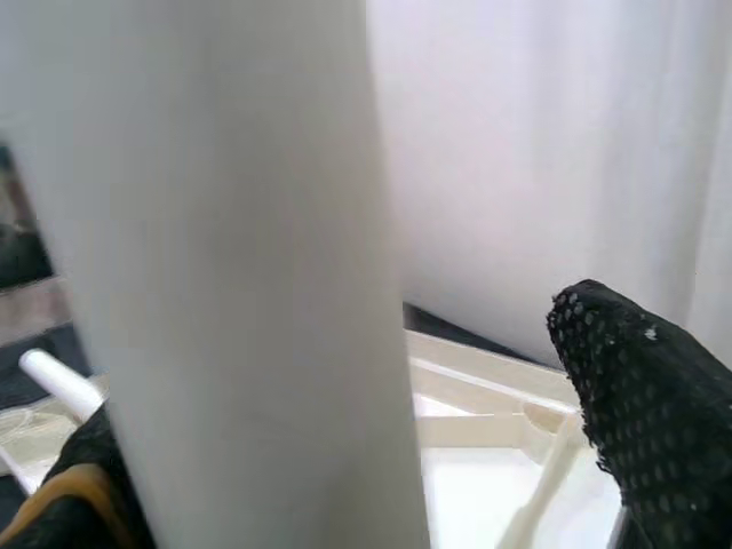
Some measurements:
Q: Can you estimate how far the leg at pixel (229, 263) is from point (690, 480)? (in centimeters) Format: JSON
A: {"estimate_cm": 6.7}
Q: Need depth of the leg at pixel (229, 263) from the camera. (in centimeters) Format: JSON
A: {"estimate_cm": 5.7}
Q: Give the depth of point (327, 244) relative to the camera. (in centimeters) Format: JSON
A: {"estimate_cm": 6.2}
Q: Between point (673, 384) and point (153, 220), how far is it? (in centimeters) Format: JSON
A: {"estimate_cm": 7.3}
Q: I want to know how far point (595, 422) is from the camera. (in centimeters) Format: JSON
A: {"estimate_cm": 8.1}
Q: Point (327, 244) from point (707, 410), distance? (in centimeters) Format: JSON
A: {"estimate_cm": 5.5}
